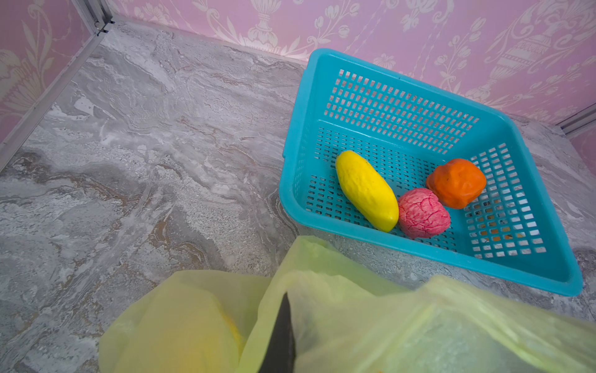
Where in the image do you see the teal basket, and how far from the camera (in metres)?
(291, 145), 0.226 metres

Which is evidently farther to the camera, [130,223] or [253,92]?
[253,92]

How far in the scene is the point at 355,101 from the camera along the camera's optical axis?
1.191ft

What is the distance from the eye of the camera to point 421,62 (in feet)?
1.57

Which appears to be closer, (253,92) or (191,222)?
(191,222)

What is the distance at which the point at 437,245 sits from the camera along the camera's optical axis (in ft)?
1.09

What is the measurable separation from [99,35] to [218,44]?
0.694ft

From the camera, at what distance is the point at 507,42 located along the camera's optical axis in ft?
1.43

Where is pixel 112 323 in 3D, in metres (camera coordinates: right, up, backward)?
(-0.185, -0.133, -0.211)

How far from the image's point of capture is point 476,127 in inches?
14.21

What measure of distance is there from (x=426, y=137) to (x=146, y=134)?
0.47 metres

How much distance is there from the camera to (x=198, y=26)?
44.2 cm

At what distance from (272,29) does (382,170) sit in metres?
0.35

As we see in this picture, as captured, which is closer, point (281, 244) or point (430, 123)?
point (281, 244)

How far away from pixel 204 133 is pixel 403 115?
1.112 ft

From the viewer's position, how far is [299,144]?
0.760 ft

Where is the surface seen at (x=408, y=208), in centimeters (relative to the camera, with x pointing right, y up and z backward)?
(15.5, -3.3, -28.7)

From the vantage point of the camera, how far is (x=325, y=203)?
32.0 centimetres
